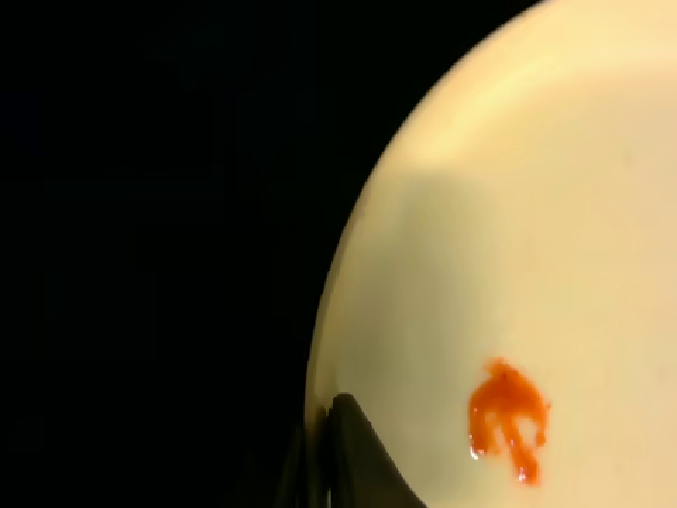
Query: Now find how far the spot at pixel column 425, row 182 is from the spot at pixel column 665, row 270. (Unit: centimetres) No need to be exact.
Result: 6
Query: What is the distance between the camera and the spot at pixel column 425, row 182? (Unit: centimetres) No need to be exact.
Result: 10
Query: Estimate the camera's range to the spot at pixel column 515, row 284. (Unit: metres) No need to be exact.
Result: 0.11
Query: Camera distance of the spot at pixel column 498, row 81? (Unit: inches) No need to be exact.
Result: 4
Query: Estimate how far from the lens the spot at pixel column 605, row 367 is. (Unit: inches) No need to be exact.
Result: 4
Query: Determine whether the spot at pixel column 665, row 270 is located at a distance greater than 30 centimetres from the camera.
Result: No
